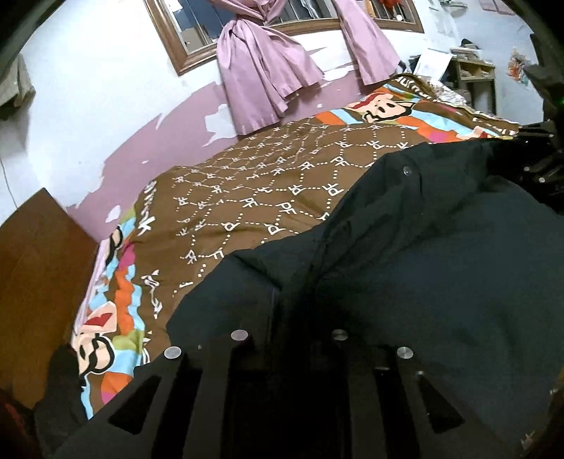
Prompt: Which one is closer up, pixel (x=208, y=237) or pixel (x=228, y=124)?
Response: pixel (x=208, y=237)

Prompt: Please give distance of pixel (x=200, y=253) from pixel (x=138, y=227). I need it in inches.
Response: roughly 15.4 inches

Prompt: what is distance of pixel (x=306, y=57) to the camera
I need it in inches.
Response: roughly 29.4 inches

